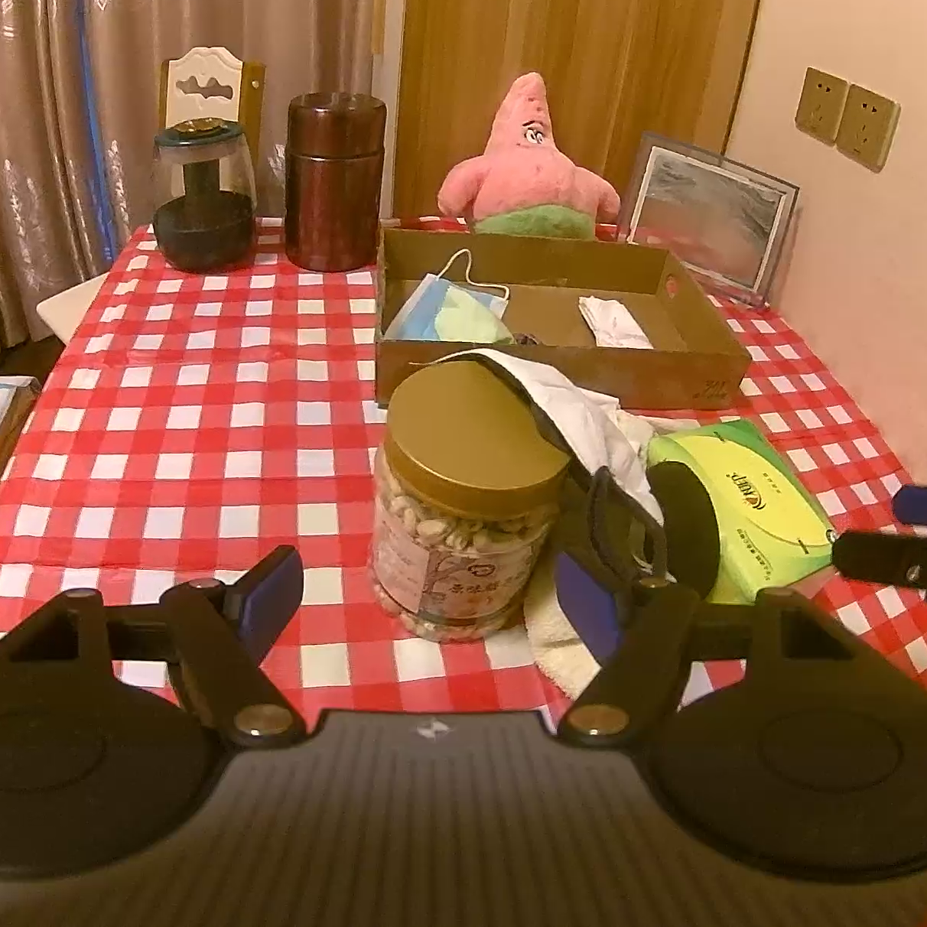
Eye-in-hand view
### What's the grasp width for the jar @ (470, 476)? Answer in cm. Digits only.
9.1

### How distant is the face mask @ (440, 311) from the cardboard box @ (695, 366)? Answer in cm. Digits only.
24.5

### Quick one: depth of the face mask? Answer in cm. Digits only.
54.4

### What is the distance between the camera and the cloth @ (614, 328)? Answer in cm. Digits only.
54.9

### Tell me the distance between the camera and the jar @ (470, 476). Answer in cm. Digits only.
24.5

